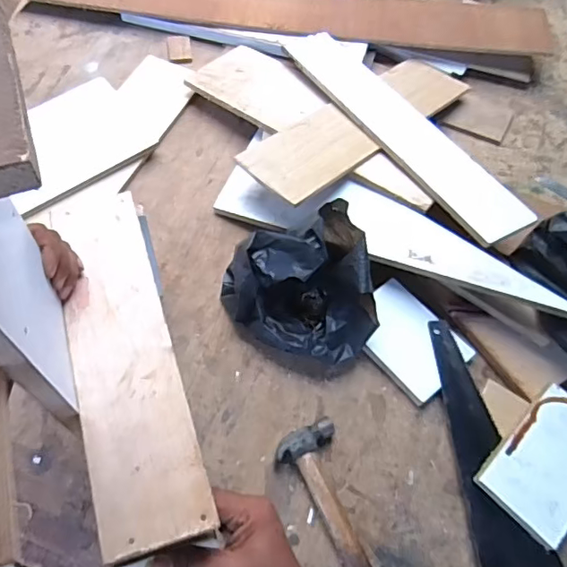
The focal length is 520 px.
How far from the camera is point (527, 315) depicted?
0.713 metres

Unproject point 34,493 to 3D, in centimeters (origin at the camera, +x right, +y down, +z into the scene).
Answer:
(-28.8, 24.2, 59.0)

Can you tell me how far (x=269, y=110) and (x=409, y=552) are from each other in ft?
2.099

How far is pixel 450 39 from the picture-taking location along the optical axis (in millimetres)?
945

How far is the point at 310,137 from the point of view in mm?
791

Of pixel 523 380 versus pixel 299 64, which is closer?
pixel 523 380

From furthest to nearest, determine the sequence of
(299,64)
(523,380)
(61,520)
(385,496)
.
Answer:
(299,64)
(523,380)
(385,496)
(61,520)

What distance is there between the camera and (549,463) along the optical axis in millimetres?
656

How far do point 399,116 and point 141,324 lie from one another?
0.579 m

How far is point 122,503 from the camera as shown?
40.0 cm

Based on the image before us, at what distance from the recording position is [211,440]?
0.651 m

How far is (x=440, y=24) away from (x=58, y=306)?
871mm

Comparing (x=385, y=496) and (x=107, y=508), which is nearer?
(x=107, y=508)

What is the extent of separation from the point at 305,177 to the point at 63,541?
543mm

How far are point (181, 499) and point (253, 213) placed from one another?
460 mm

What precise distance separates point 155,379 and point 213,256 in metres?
0.339

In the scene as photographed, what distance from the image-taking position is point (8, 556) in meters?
0.265

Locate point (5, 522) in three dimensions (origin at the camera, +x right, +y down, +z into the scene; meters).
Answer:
(-0.147, 0.126, 0.270)

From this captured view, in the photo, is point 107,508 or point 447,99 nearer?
point 107,508

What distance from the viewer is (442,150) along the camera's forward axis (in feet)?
2.698

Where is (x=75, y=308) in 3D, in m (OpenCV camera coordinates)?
(-0.195, 0.023, 0.471)

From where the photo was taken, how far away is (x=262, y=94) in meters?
0.861

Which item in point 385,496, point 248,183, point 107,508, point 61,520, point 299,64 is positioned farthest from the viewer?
point 299,64
